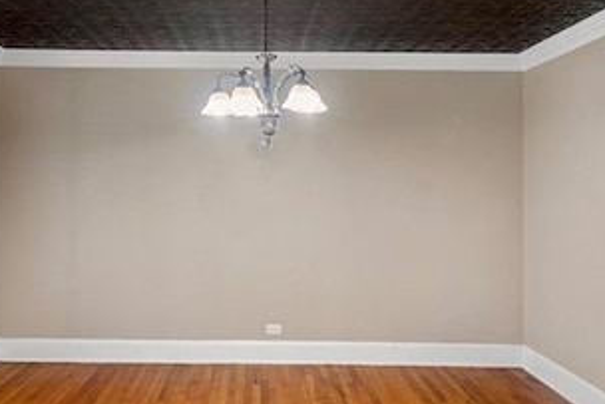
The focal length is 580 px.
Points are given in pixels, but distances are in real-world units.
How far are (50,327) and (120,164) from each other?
1489 millimetres

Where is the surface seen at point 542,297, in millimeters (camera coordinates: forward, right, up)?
(4775, 1856, -738)

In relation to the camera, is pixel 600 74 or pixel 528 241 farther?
pixel 528 241

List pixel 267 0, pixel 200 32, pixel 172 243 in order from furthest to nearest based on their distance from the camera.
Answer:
pixel 172 243 > pixel 200 32 > pixel 267 0

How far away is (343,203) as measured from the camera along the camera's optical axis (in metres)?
4.99

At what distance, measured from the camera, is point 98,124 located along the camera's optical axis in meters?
4.79

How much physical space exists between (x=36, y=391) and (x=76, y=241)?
4.02 ft

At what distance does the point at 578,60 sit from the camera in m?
4.21

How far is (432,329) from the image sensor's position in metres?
5.05

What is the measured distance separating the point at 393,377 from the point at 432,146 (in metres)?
1.91

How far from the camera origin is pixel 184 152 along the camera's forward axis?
4.87m

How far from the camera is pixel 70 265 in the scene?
4.81 metres

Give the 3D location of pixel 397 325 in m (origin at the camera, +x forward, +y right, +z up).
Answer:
(5.04, 0.78, -1.03)

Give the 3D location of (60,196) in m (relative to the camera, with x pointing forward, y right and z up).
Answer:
(4.79, -2.05, 0.05)

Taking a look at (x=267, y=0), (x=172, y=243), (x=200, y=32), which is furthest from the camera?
(x=172, y=243)

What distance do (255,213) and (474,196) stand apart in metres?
1.85

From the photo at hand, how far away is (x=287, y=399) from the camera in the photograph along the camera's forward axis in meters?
4.18

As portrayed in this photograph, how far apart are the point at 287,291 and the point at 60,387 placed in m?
1.91

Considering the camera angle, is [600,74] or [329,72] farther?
[329,72]

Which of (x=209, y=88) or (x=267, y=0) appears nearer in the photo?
(x=267, y=0)

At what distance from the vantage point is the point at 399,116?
16.4ft

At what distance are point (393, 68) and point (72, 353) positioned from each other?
11.8 ft

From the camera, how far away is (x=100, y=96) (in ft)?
15.7
